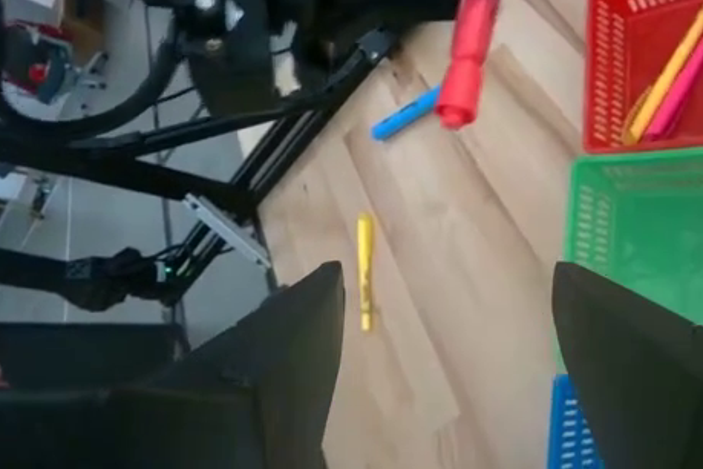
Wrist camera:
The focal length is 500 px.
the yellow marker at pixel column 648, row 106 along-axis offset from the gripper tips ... 29.0 cm.
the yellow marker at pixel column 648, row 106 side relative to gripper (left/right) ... Right.
